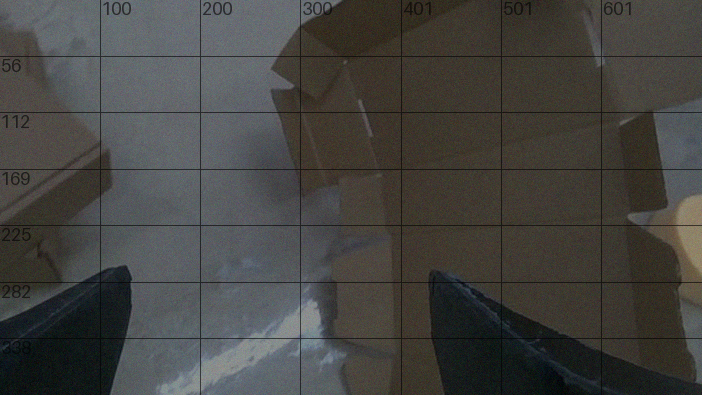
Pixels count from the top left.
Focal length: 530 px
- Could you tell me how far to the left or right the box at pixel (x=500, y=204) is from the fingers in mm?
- 124mm right
